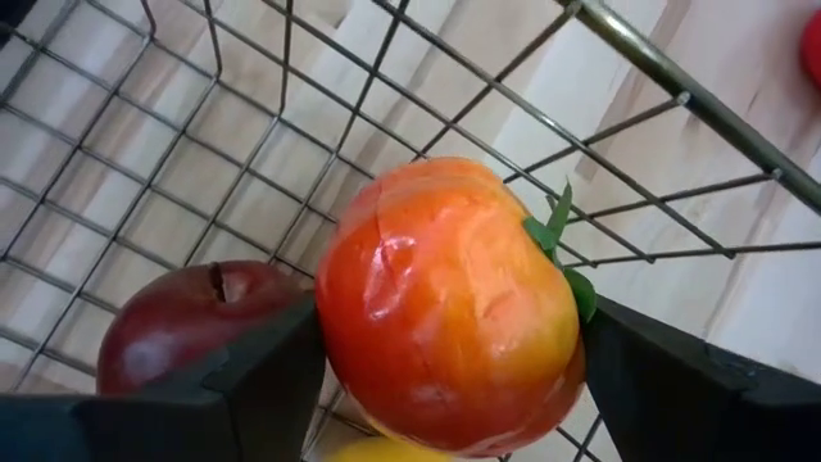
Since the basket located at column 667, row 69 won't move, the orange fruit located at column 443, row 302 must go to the right in the image to meet it.
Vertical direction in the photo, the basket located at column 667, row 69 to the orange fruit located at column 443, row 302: down.
